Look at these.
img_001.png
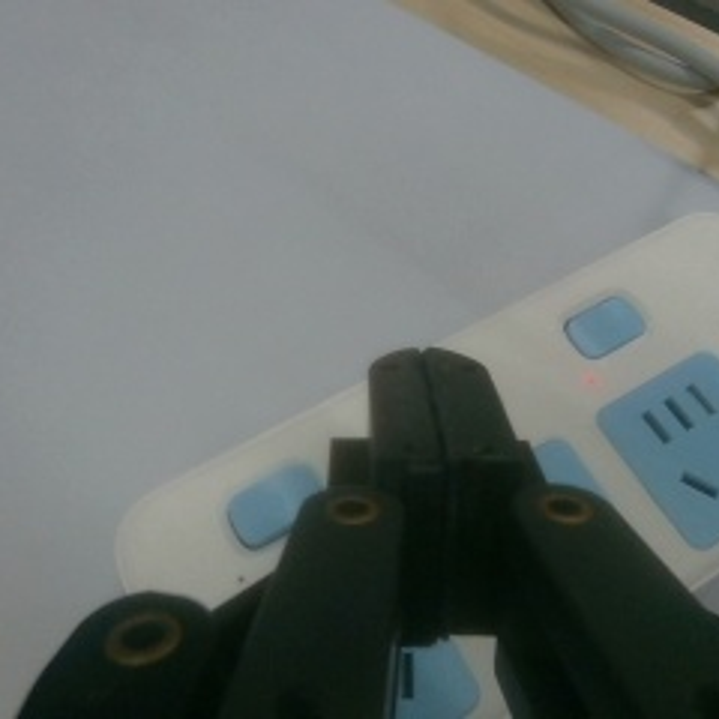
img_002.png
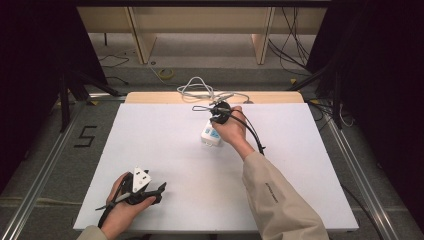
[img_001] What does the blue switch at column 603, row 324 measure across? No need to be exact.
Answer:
Approximately 12 mm.
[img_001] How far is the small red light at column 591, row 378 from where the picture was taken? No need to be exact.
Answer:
Approximately 145 mm.
